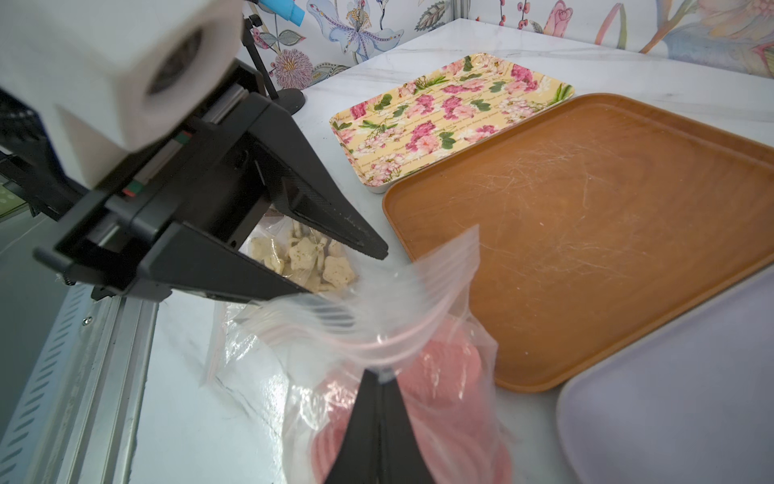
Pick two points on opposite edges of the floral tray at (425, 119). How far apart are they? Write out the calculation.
Physical span ≈ 29.9 cm
Opposite edges: (348, 158), (526, 68)
Span in the image = √((526 - 348)² + (158 - 68)²) = 199 px
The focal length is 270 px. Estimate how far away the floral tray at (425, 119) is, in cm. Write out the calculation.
Distance from the camera = focal length × physical span / span in the image = 270 × 29.9 / 199 = 40.6 cm
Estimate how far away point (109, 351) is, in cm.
27.4
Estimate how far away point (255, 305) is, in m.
0.10
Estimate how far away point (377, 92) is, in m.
0.51
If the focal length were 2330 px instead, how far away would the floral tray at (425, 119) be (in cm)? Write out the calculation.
Distance from the camera = focal length × physical span / span in the image = 2330 × 29.9 / 199 = 350.1 cm
